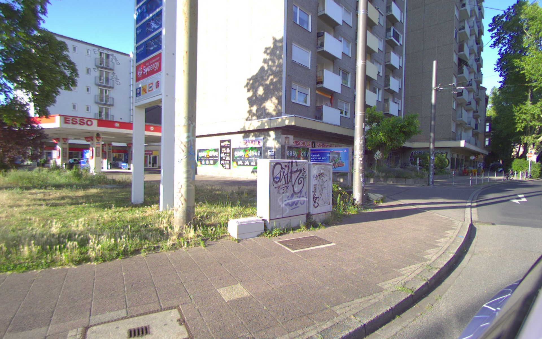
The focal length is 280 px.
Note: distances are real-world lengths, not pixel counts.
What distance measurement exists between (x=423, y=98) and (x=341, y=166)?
31380 millimetres

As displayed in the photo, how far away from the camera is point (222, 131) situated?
23133 mm

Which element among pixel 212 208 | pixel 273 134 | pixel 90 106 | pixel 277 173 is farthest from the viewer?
pixel 90 106

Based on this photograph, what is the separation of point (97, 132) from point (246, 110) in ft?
44.8

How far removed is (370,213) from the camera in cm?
774

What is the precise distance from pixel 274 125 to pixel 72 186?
1186cm

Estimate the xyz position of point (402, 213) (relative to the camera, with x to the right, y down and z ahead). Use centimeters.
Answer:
(383, 129, 794)

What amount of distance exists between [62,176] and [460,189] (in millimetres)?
21487

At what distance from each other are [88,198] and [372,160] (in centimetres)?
2854

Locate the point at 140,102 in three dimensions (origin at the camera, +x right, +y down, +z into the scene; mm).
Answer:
(-3404, -1649, 7507)

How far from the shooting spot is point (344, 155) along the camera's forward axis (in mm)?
10684

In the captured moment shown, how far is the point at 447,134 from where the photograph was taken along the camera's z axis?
111 ft

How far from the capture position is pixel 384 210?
26.9 feet

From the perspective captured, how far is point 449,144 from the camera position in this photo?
110 feet

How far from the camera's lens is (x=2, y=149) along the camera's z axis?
43.0 feet

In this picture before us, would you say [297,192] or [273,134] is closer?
[297,192]

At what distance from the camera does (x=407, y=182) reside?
60.2ft

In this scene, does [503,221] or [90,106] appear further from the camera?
[90,106]

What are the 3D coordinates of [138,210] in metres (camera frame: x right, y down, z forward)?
(-3.00, 1.00, 6.52)

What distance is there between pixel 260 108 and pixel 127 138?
60.1 feet

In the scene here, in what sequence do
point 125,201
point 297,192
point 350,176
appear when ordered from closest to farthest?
point 297,192 < point 125,201 < point 350,176

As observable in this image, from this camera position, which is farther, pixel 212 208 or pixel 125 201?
pixel 125 201

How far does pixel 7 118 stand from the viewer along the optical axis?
11.2 m
